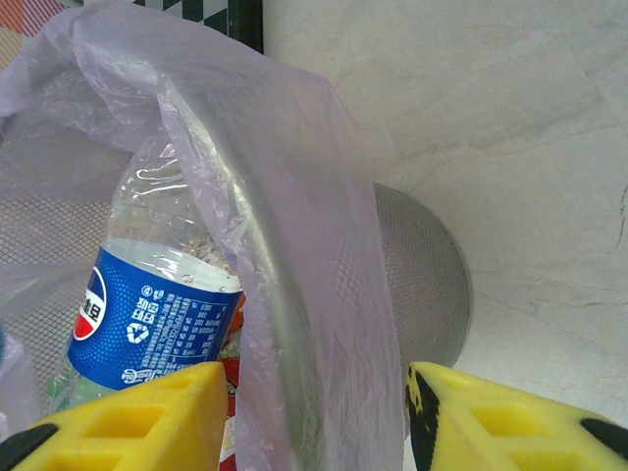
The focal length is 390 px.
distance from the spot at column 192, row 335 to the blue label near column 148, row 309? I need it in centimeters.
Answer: ~1.8 centimeters
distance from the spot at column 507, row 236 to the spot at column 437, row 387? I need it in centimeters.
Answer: ~27.5 centimeters
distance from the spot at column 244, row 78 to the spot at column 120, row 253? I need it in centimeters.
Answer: ~7.2 centimeters
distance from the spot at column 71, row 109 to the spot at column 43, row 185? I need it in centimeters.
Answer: ~8.1 centimeters
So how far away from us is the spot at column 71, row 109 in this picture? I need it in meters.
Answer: I'd say 0.162 meters.
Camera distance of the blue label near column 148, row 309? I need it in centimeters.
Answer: That's 13.0 centimeters.
